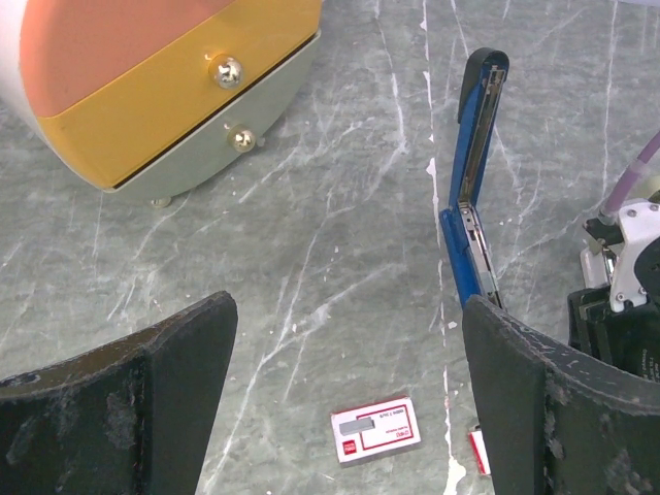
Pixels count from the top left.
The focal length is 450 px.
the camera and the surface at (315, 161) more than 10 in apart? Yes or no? yes
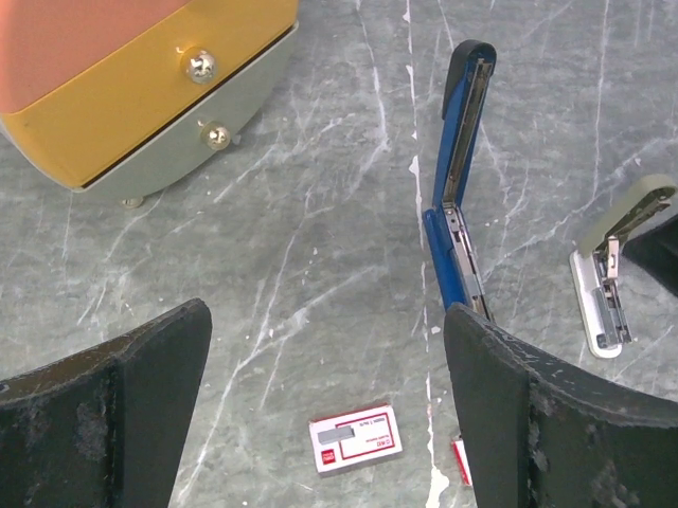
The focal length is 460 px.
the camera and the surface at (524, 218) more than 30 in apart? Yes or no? no
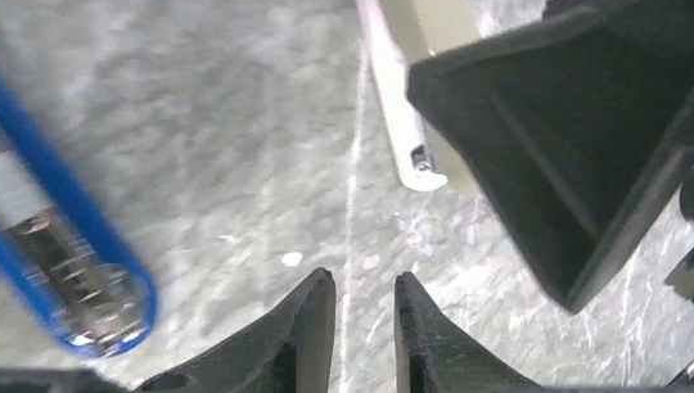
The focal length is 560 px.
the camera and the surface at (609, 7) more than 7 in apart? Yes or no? no
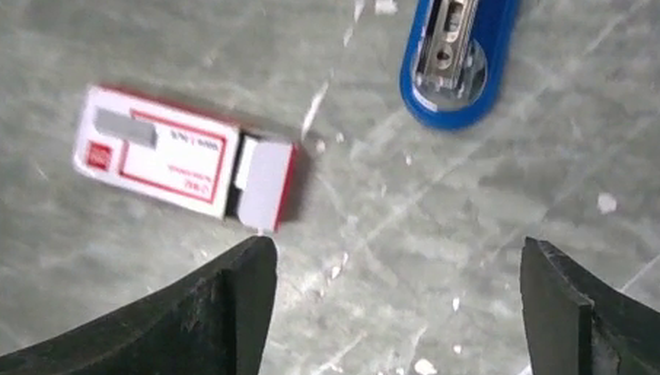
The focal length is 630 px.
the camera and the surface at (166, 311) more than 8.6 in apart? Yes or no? no
